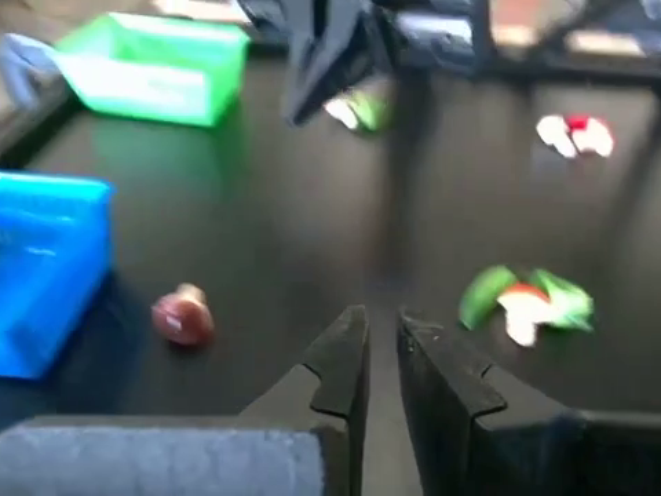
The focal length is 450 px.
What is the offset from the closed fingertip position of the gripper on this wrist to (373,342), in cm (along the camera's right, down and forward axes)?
(1.2, 3.5, 15.2)

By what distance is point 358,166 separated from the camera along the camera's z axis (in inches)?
15.71

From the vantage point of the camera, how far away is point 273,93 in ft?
1.630

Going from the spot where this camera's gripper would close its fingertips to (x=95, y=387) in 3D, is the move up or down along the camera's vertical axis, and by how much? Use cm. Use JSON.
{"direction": "down", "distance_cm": 5.2}

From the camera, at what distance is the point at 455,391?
65 millimetres

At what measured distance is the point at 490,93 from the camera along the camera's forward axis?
525 millimetres

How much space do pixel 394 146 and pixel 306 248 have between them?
0.166m

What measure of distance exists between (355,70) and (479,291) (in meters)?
0.161

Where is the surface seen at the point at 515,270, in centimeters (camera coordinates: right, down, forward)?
(13.1, 1.6, 31.1)

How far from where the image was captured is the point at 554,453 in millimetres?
40

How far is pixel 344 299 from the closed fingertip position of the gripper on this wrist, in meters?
0.177

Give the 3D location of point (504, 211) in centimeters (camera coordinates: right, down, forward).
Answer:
(14.3, -3.0, 36.1)

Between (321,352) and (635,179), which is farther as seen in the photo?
(635,179)

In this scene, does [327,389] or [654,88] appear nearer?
[327,389]

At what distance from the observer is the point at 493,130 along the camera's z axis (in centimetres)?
46.1

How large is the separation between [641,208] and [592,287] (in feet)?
0.417

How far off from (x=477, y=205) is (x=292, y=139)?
0.595 ft

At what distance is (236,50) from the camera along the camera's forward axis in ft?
1.480

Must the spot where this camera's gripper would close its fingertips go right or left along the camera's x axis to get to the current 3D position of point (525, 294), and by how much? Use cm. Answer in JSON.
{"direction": "right", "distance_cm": 10.5}

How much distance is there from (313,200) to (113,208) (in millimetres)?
150

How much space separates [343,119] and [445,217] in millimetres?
164

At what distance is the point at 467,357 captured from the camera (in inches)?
2.99

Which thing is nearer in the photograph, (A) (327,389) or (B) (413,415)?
(A) (327,389)

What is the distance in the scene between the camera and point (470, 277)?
304 mm

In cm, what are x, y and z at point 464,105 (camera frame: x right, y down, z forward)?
(15.1, -16.1, 49.7)

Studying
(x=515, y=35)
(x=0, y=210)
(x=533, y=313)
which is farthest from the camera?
(x=515, y=35)

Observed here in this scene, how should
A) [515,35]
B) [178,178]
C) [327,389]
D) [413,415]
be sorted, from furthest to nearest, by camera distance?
1. [515,35]
2. [178,178]
3. [413,415]
4. [327,389]
